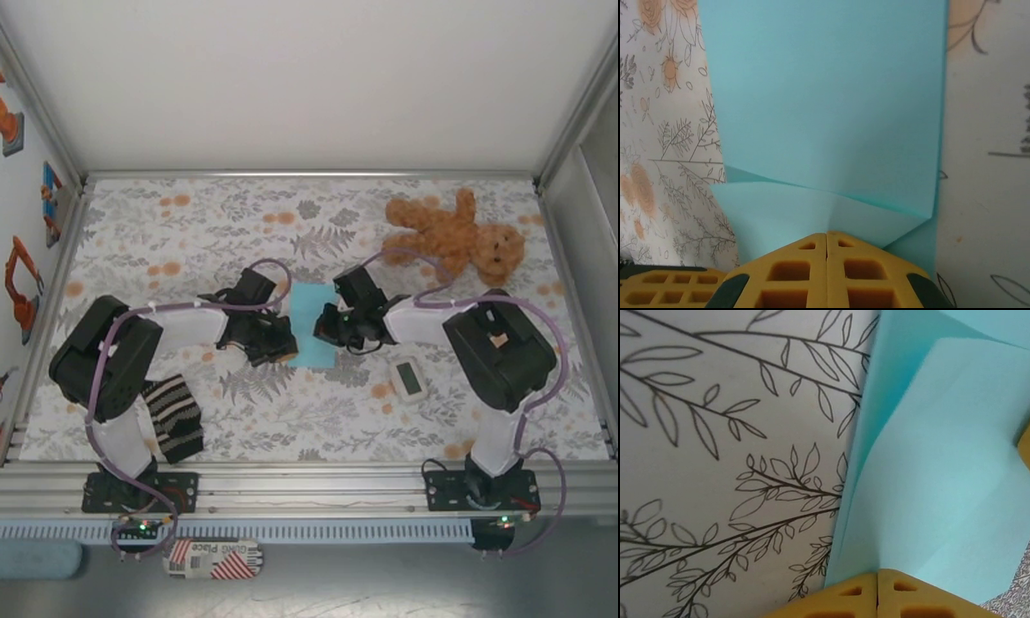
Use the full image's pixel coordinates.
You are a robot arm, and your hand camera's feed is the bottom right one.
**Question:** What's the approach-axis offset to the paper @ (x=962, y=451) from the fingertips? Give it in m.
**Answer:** About 0.014 m along the axis.

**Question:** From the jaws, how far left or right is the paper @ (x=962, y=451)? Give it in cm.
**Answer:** For the paper @ (x=962, y=451): 2.2 cm to the right.

